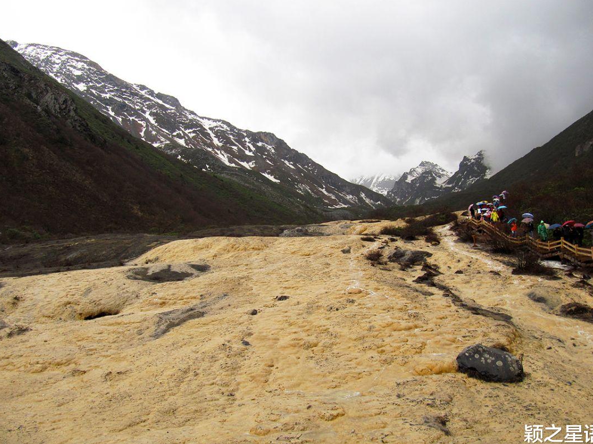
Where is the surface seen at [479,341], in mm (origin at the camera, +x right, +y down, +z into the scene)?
(4605, 3016, 8003)

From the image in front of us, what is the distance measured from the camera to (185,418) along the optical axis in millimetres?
6090

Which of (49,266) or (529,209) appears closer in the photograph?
(49,266)

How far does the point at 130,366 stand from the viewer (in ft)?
28.2

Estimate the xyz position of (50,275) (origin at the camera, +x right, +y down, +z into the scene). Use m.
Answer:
(-12.60, 2.76, 16.67)

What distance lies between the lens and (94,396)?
285 inches

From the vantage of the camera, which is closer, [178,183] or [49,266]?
[49,266]

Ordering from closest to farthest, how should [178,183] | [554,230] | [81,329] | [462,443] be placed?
1. [462,443]
2. [81,329]
3. [554,230]
4. [178,183]

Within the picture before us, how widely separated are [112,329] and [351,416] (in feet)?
29.6

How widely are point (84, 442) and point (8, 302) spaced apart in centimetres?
1146

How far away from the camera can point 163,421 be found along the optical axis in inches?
239

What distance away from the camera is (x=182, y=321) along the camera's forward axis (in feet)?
37.1

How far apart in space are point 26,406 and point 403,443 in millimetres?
7604

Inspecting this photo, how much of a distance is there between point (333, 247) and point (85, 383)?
15.5m

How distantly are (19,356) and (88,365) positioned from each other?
224 cm

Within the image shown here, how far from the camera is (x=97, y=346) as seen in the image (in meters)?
9.98

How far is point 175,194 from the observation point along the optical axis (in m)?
63.3

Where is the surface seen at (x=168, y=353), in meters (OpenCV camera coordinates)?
(-3.59, 3.72, 9.09)

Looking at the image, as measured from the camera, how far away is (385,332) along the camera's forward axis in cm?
918

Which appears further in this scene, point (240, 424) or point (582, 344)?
point (582, 344)

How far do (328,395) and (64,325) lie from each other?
408 inches

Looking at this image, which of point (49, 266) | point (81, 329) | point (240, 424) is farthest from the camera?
point (49, 266)

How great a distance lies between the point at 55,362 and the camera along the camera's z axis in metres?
8.98
